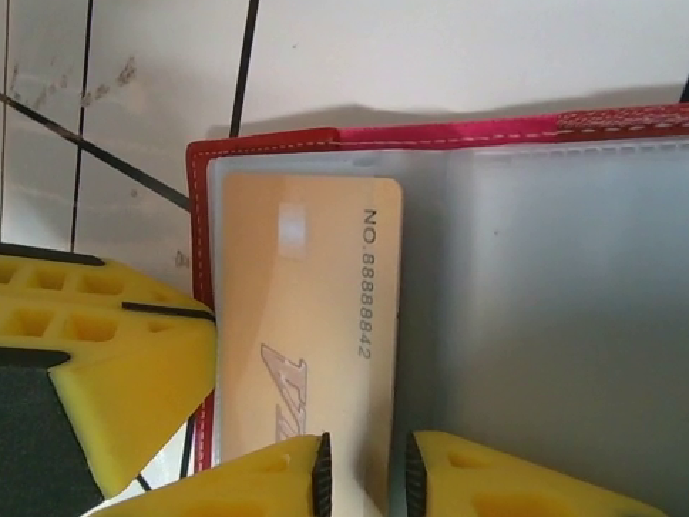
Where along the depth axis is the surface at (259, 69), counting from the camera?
It's roughly 13.2 cm from the lens.

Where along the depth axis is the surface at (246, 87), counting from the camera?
It's roughly 13.6 cm from the lens.

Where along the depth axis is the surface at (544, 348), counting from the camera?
It's roughly 8.5 cm from the lens.

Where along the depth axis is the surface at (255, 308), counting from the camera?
It's roughly 12.1 cm from the lens.

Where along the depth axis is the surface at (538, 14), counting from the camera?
It's roughly 8.3 cm from the lens.

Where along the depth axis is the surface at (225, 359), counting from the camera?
It's roughly 13.3 cm from the lens.

